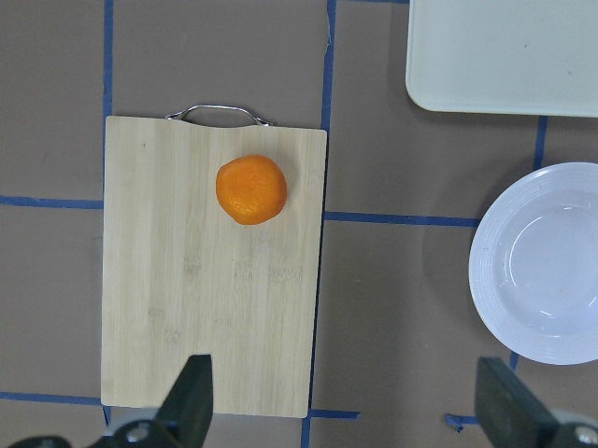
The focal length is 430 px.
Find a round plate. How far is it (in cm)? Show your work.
Location: (534, 247)
Edge pixels: (533, 173), (533, 358)
Apparent size = 358 − 173 = 185 px
True size ≈ 20.9 cm
Distance = focal length × true size ÷ apparent size = 430 × 20.9 ÷ 185 = 48.6 cm
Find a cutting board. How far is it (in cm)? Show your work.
Location: (198, 282)
Edge pixels: (103, 260), (317, 273)
Apparent size = √((317 − 103)² + (273 − 260)²) = 214 px
True size ≈ 24.3 cm
Distance = focal length × true size ÷ apparent size = 430 × 24.3 ÷ 214 = 48.8 cm
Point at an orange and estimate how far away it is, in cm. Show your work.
Location: (249, 182)
Edge pixels: (220, 205), (282, 174)
Apparent size = √((282 − 220)² + (205 − 174)²) = 69 px
True size ≈ 7.1 cm
Distance = focal length × true size ÷ apparent size = 430 × 7.1 ÷ 69 = 44.2 cm
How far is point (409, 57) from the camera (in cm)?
46.6
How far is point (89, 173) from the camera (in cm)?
48.8
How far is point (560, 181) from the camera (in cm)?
46.2
